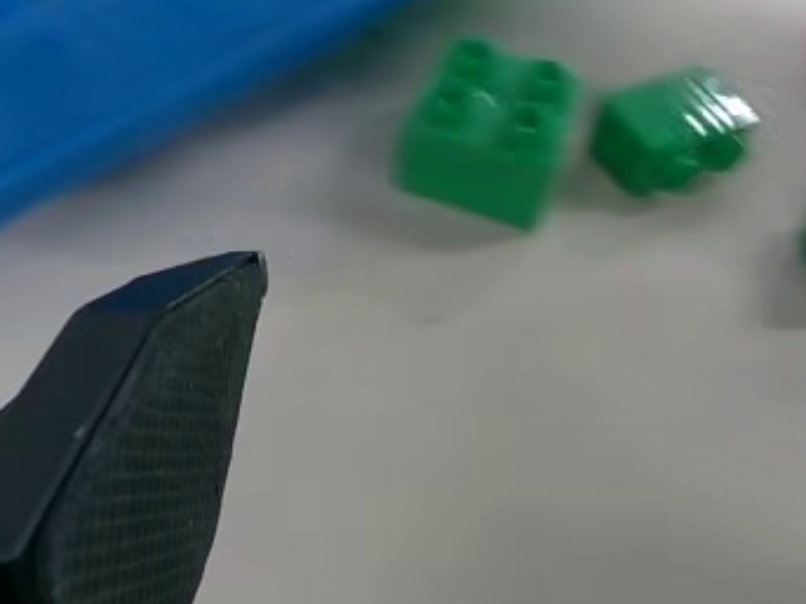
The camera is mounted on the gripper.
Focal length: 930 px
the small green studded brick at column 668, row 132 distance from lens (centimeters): 19.3
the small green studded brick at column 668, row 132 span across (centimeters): 2.4
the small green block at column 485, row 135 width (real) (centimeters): 3.0
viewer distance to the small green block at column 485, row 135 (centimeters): 18.0
